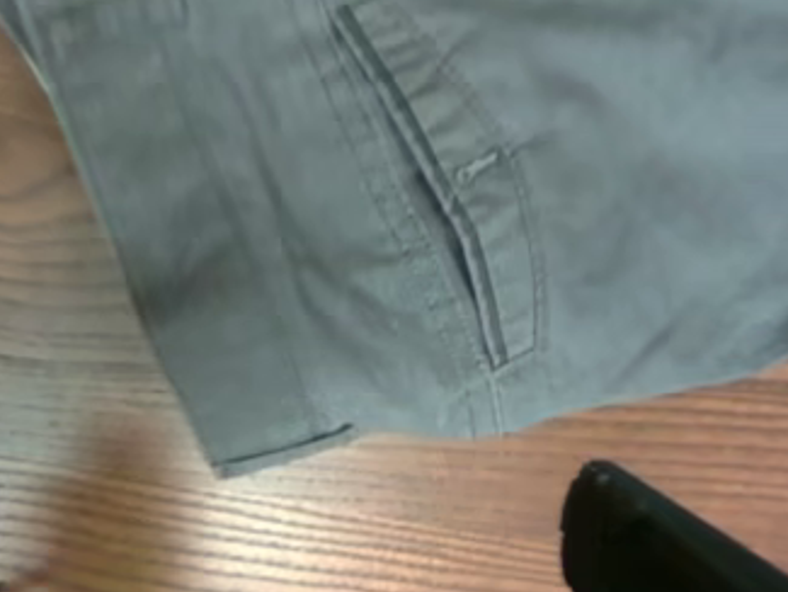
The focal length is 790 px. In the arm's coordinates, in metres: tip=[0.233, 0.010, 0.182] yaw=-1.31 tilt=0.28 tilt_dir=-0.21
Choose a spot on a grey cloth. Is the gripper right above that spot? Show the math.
Grey cloth: pixel (549, 59)
Going straight down, the gripper lands at: (212, 192)
Offset right in the image ≈ 0.124 m
Offset up in the image ≈ 0.049 m
Image right, in the arm's axes = (cos(yaw), sin(yaw)) = (cos(-1.31), sin(-1.31)) = (0.258, -0.966)
Image up, in the arm's axes = (-sin(yaw), cos(yaw)) = (0.966, 0.258)
Move = offset right × image right + offset up × image up = 0.124 × (0.258, -0.966) + 0.049 × (0.966, 0.258) = (0.079, -0.107) m
New position = tip + move = (0.233, 0.010) + (0.079, -0.107) = (0.312, -0.097) m
Distance to move = √(0.079² + (-0.107)²) = 0.133 m
Lined up (within 0.02 m)? 0.133 ≥ 0.02, so no
